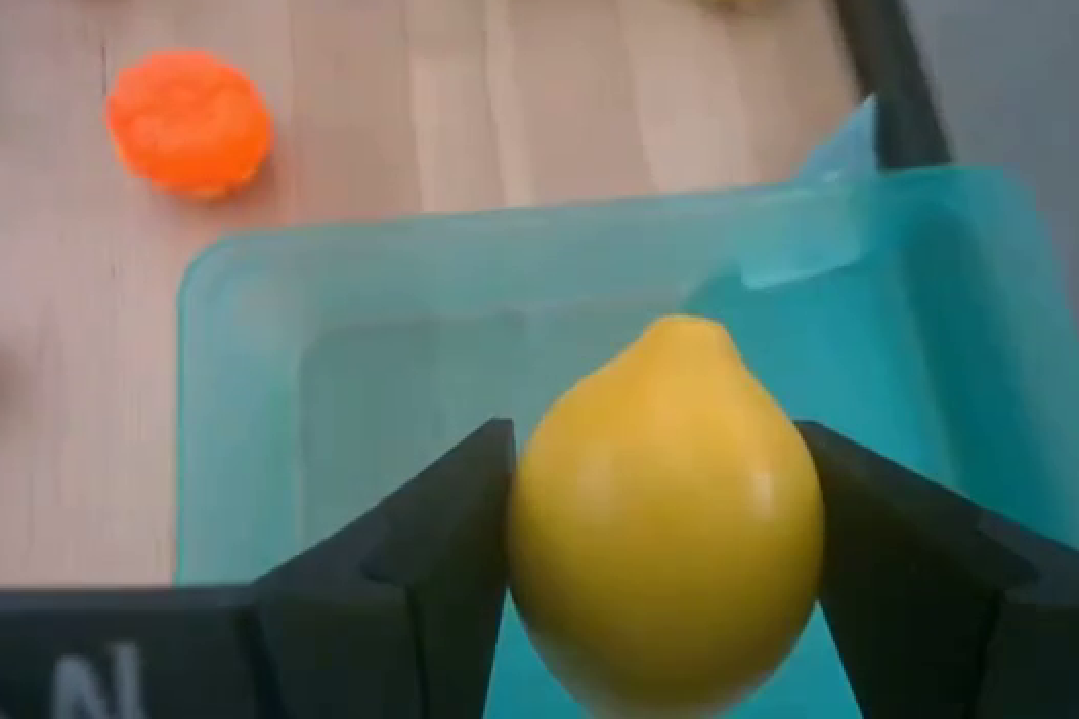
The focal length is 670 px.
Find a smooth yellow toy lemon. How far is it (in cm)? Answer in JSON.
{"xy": [666, 502], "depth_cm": 7.9}
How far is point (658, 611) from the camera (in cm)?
7.9
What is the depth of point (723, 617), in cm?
7.9
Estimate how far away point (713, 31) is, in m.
0.295
